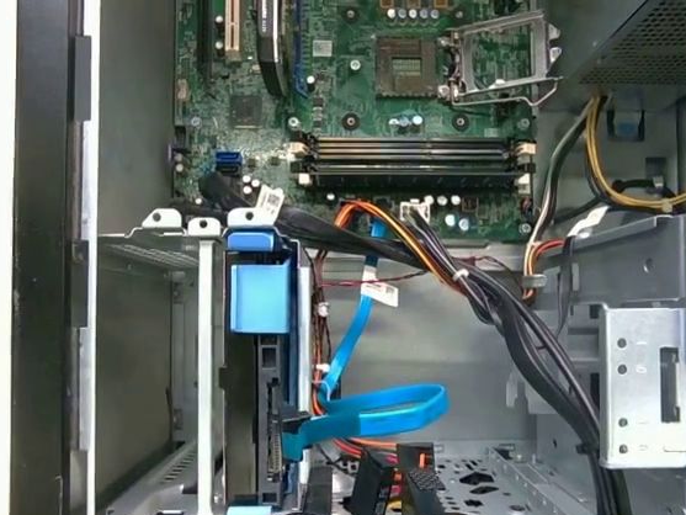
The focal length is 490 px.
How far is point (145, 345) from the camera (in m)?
0.29
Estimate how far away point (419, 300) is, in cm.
34.8
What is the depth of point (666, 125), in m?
0.34
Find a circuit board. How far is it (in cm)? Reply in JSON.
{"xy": [367, 67], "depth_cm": 33.4}
